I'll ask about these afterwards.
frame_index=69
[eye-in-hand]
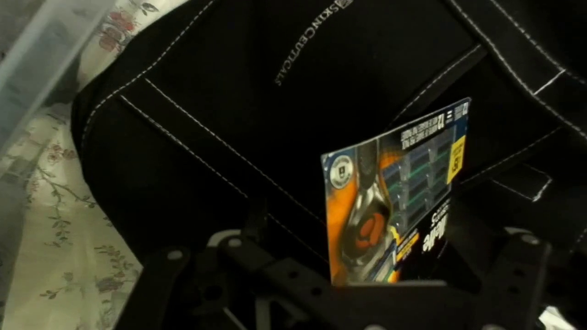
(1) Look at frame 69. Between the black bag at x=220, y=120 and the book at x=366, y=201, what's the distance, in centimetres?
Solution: distance from the black bag at x=220, y=120 to the book at x=366, y=201 is roughly 16.1 centimeters
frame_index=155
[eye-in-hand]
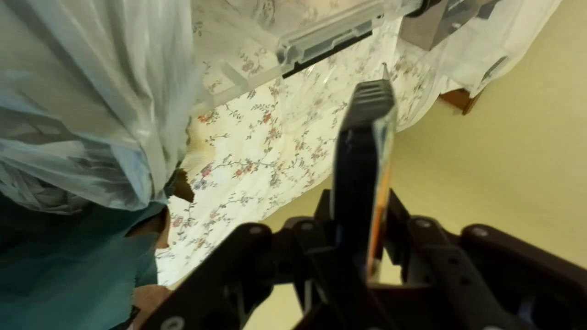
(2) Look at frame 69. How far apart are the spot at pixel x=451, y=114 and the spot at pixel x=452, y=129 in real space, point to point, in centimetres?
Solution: The straight-line distance between the spot at pixel x=451, y=114 and the spot at pixel x=452, y=129 is 1.4 centimeters.
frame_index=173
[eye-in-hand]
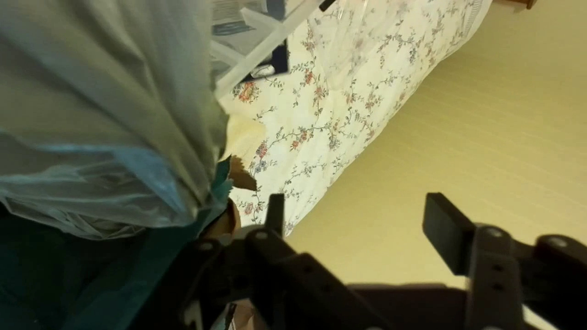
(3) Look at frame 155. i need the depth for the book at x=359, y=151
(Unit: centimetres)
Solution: The camera depth at the book at x=359, y=151 is 10.8 centimeters.
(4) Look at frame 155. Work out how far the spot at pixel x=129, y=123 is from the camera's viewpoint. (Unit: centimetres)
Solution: The camera depth at the spot at pixel x=129, y=123 is 11.5 centimeters.
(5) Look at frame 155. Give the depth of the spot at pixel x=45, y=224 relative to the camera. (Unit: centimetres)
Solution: The spot at pixel x=45, y=224 lies at roughly 25.4 centimeters from the camera.
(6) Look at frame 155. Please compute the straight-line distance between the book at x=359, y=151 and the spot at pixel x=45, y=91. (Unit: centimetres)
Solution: A straight line from the book at x=359, y=151 to the spot at pixel x=45, y=91 would be 10.5 centimeters long.
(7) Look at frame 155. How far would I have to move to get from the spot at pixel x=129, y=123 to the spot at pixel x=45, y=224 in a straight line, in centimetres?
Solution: The spot at pixel x=129, y=123 and the spot at pixel x=45, y=224 sit about 20.0 centimeters from each other.
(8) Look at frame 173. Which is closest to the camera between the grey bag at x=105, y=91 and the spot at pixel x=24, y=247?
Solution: Comparing the grey bag at x=105, y=91 and the spot at pixel x=24, y=247, the smaller distance from the camera belongs to the grey bag at x=105, y=91.
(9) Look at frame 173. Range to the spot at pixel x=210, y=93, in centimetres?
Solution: The spot at pixel x=210, y=93 is at a depth of 8.7 centimeters.
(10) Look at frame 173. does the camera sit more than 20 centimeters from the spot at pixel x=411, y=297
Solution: nope
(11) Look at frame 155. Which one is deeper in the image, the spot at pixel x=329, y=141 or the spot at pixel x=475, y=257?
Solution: Ranking the spot at pixel x=475, y=257 and the spot at pixel x=329, y=141 by depth, the farther comes out as the spot at pixel x=329, y=141.
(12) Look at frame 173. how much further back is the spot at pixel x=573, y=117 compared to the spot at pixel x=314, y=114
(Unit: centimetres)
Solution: Taking the spot at pixel x=314, y=114 as the reference, the spot at pixel x=573, y=117 is farther away by 60.7 centimeters.
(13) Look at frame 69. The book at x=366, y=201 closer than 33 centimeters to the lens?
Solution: yep
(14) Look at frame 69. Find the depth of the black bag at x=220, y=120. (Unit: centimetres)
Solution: The distance from the camera to the black bag at x=220, y=120 is 28.0 centimeters.
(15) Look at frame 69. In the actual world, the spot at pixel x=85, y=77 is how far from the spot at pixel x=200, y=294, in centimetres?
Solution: From the spot at pixel x=85, y=77 to the spot at pixel x=200, y=294 it is 26.6 centimeters.
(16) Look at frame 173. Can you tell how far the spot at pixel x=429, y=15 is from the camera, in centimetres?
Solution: The spot at pixel x=429, y=15 appears at a camera distance of 99.2 centimeters.
